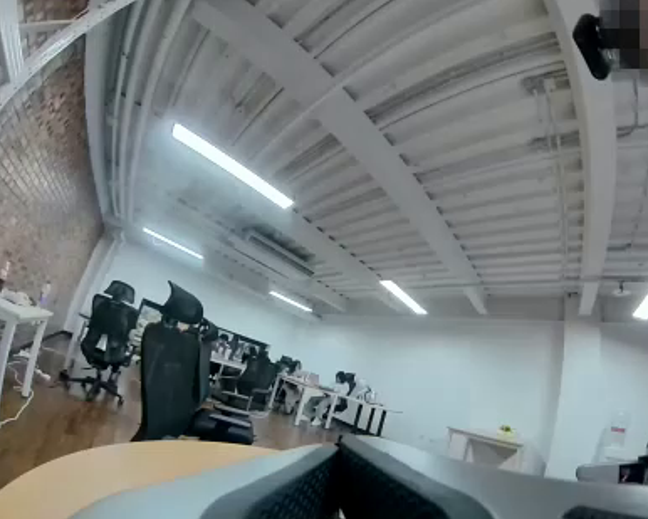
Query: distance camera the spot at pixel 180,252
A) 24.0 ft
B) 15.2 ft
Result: B)
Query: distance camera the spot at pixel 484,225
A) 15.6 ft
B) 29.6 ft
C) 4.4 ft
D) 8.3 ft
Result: D)
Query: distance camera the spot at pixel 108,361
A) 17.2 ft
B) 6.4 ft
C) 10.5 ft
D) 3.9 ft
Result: B)
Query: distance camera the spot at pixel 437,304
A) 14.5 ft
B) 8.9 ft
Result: A)
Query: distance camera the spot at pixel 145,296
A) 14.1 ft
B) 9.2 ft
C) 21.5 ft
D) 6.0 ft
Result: A)
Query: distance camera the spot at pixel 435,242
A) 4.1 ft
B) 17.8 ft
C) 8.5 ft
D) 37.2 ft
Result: C)
